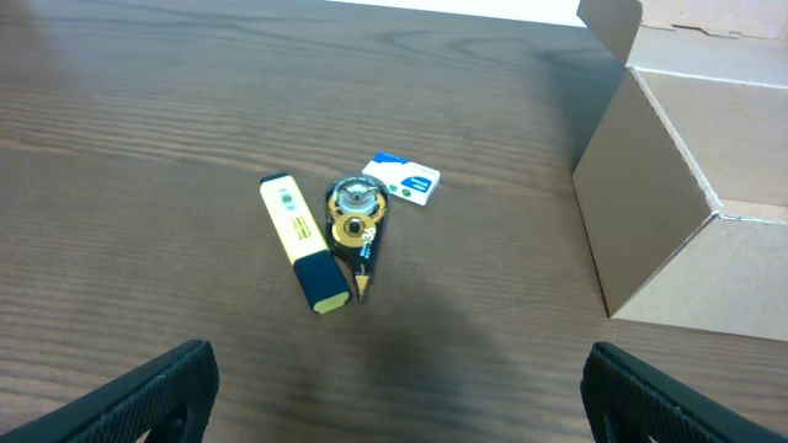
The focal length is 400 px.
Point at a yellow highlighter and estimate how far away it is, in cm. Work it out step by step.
Position in the image: (324, 284)
Endpoints: (286, 249), (320, 232)
Apparent size = √((320 - 286)² + (249 - 232)²) = 38 px
Real size ≈ 2.4 cm
Depth = focal length × real size / apparent size = 400 × 2.4 / 38 = 25.3 cm
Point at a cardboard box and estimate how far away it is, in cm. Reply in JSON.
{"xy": [682, 170], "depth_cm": 20.0}
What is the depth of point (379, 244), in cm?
27.6
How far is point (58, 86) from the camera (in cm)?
37.0
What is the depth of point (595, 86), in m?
0.444
